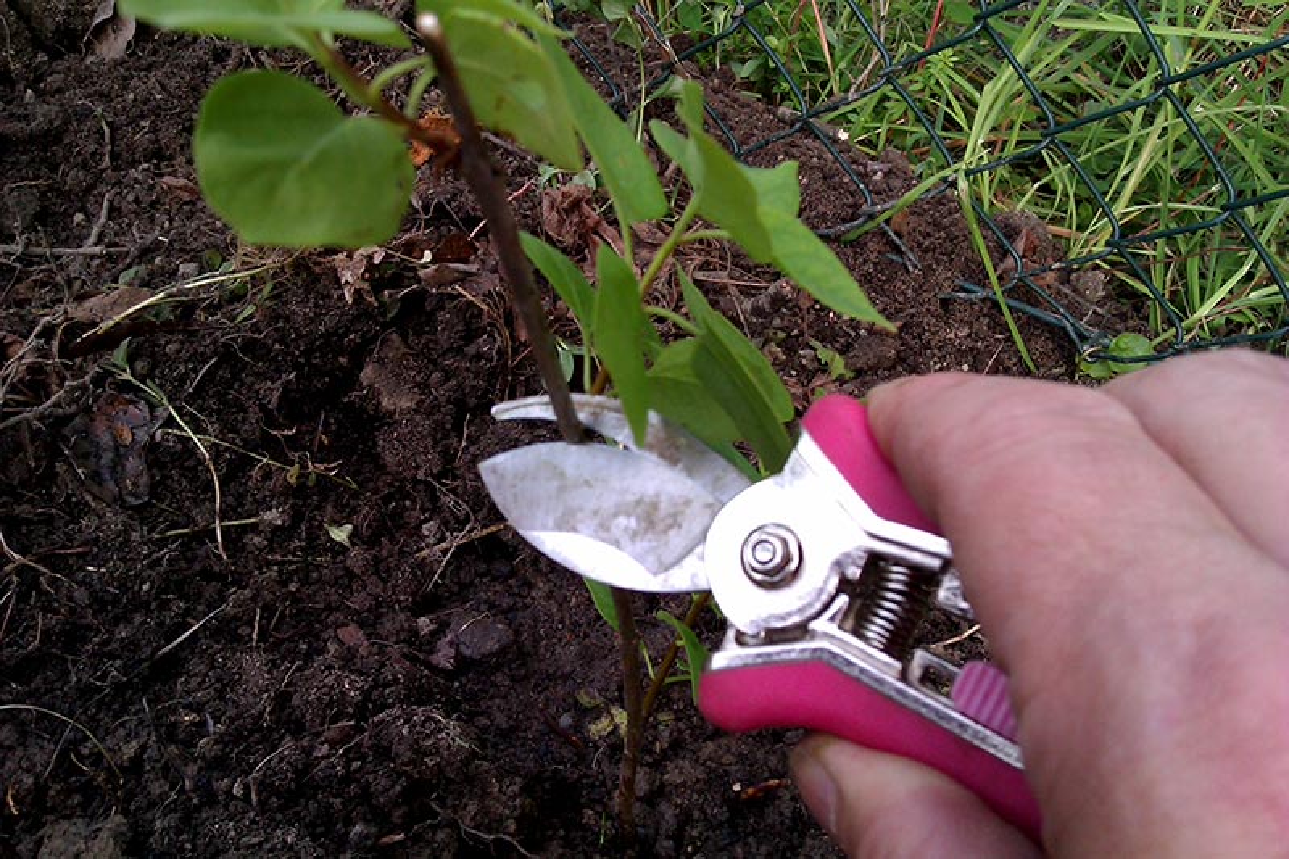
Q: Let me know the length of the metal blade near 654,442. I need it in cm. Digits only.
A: 4.7
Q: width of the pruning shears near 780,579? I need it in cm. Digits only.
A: 5.8
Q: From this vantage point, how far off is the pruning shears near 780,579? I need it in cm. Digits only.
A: 28.5
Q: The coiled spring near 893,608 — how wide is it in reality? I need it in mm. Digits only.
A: 10
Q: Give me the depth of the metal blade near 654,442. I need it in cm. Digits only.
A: 28.3
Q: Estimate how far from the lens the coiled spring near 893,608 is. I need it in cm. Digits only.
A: 28.7
